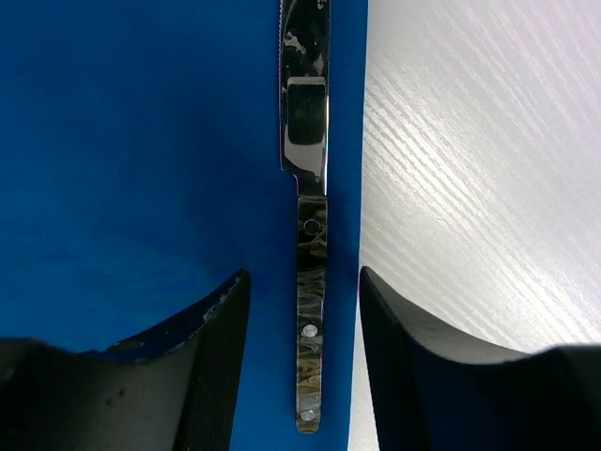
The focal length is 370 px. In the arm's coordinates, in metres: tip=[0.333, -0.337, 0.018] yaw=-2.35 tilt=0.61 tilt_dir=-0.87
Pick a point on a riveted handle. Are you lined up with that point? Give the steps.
Riveted handle: pixel (311, 254)
Going straight down, the gripper lands at: (301, 271)
Offset right in the image: about 0.004 m
Offset up in the image: about 0.008 m
Image right, in the arm's axes = (cos(yaw), sin(yaw)) = (cos(-2.35), sin(-2.35)) = (-0.703, -0.711)
Image up, in the arm's axes = (-sin(yaw), cos(yaw)) = (0.711, -0.703)
Move = offset right * image right + offset up * image up = 0.004 * (-0.703, -0.711) + 0.008 * (0.711, -0.703) = (0.003, -0.008) m
Target = tip + move = (0.333, -0.337) + (0.003, -0.008) = (0.336, -0.345) m
Distance to move = sqrt(0.003^2 + (-0.008)^2) = 0.009 m
Lined up (within 0.02 m)? 0.009 < 0.02, so yes
